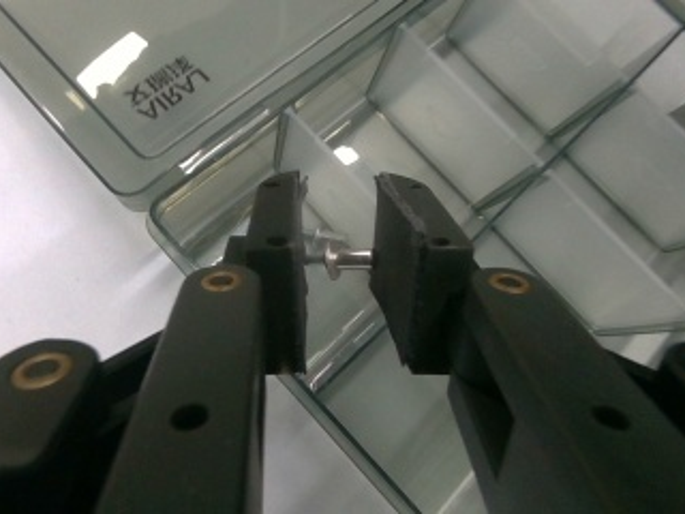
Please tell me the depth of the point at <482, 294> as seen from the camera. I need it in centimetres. Close to 7.9 cm.
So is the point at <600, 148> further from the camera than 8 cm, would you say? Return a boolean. true
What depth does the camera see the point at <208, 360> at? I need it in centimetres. It's 6.1 cm away.
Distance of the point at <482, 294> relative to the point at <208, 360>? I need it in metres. My estimate is 0.045 m.
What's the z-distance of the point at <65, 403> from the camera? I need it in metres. Around 0.054 m.
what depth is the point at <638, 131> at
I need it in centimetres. That's 16.9 cm.
